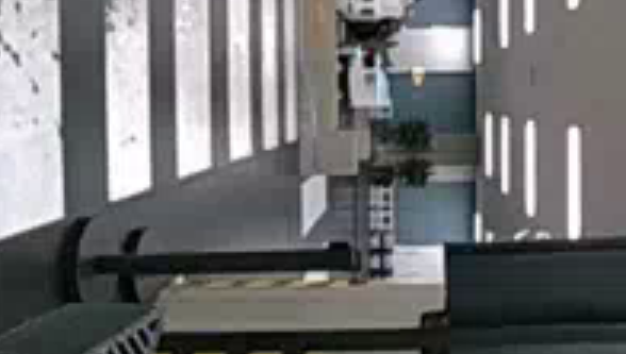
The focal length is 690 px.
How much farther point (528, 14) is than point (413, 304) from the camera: 5.74m.
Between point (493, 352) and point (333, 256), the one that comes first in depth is point (493, 352).
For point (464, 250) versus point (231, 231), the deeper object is point (231, 231).
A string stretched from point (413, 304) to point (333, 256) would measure 0.62m.
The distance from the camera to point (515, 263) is 1.64m.
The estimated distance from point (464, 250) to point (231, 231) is 2.79m.
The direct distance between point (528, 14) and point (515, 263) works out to 7.62m.
